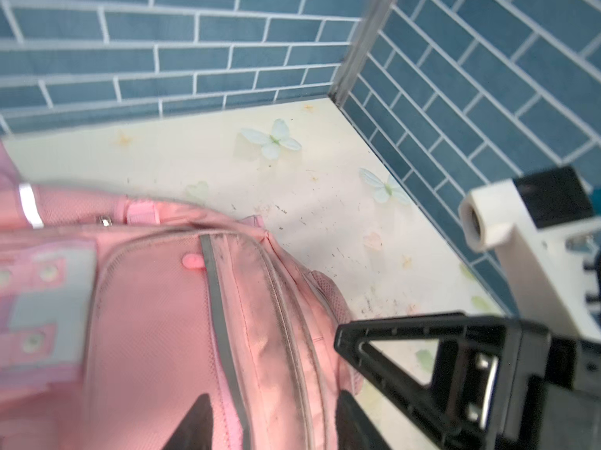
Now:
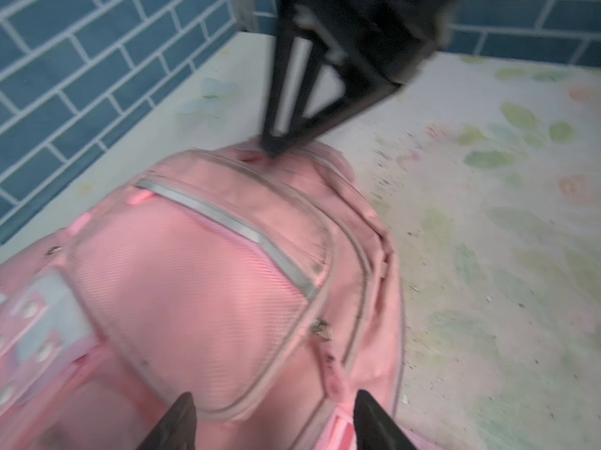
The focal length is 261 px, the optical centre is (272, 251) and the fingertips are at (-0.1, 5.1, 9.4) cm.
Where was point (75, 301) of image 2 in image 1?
[87, 307]
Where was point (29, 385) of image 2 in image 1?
[0, 366]
